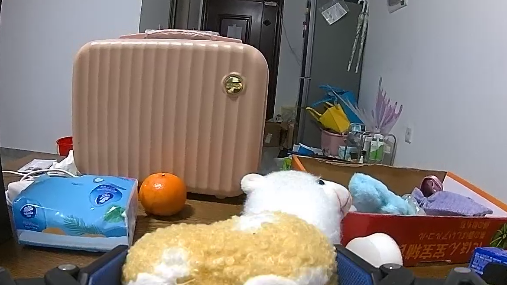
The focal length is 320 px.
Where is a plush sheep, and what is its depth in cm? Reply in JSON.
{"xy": [255, 273], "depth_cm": 10.5}
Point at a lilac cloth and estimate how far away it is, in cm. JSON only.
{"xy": [445, 203], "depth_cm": 36.7}
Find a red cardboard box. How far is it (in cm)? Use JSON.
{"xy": [426, 240], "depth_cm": 32.1}
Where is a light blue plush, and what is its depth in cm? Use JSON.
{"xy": [371, 195], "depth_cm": 32.5}
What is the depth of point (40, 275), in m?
0.266
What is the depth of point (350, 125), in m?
2.279
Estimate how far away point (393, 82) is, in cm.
200.3
